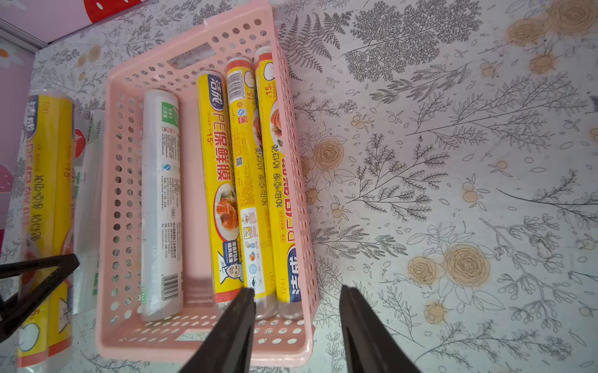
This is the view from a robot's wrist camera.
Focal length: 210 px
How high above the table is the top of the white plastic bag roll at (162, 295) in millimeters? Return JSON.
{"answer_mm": 48}

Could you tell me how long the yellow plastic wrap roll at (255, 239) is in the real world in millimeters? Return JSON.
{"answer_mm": 302}

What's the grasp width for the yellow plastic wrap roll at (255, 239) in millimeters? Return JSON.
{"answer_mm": 36}

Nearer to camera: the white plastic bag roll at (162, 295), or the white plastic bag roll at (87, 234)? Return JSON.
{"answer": "white plastic bag roll at (162, 295)"}

